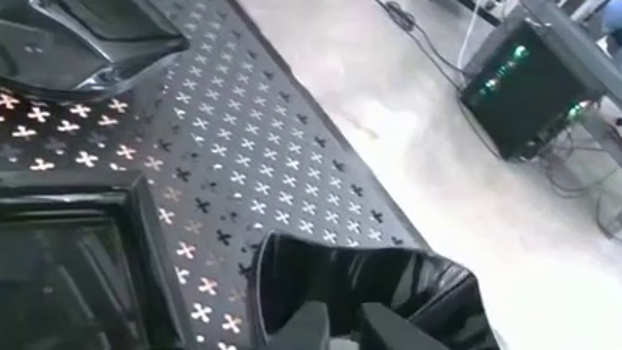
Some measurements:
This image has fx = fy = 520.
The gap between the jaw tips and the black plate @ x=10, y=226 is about 0.11 m.
